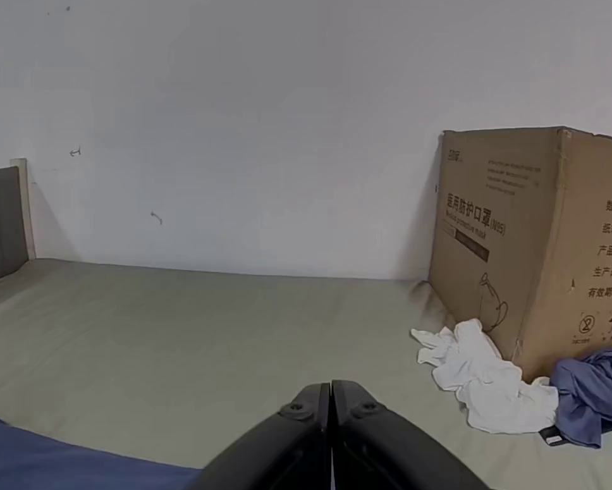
The 3D distance between point (x=229, y=217) and point (x=105, y=67) comes to 69.2 centimetres.
The Euclidean distance from point (x=270, y=253) to point (x=426, y=42) measures 84.4 centimetres.
In camera coordinates, point (x=426, y=42) has a depth of 96.2 centimetres.
The distance between the lens and point (x=116, y=252) is 119.3 centimetres.
Seen from the camera, point (x=324, y=23) lies at a depth of 96.4 centimetres.
In this image, the depth of point (x=229, y=217) is roughly 114.4 centimetres.
Between point (x=534, y=324) and point (x=270, y=253), the more distant from the lens is point (x=270, y=253).
